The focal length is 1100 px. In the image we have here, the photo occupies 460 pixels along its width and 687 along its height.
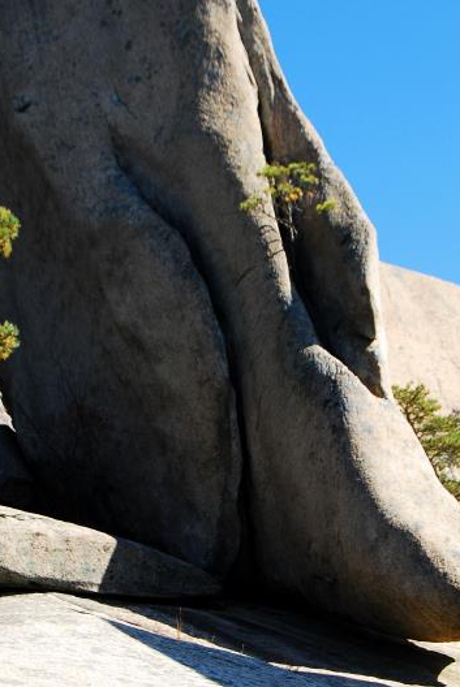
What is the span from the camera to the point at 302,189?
9424mm

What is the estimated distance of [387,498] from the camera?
7744 millimetres

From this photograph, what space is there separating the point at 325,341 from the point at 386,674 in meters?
2.73

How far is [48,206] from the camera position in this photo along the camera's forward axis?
10219 mm

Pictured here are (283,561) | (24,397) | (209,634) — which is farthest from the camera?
(24,397)

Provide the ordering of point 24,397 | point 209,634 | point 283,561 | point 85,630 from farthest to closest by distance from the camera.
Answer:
1. point 24,397
2. point 283,561
3. point 209,634
4. point 85,630

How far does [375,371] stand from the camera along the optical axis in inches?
342

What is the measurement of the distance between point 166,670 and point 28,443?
567cm

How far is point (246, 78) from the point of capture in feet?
32.0

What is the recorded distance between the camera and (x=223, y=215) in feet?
30.8

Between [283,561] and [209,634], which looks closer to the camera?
[209,634]

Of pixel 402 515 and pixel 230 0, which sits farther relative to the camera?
pixel 230 0

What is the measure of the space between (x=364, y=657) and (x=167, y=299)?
11.0 feet

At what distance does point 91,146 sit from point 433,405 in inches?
191

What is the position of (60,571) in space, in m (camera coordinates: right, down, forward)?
(-1.16, 1.56, 7.53)

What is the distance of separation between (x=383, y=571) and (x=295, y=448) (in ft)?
4.25

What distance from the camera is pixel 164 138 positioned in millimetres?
9687

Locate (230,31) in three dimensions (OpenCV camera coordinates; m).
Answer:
(0.00, -2.73, 9.69)

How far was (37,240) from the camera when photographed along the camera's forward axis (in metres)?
10.5

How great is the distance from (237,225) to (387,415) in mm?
2123

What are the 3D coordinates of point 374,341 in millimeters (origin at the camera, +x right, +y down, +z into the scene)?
(1165, -15, 8859)

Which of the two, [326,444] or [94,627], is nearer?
[94,627]

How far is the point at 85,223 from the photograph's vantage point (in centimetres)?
978
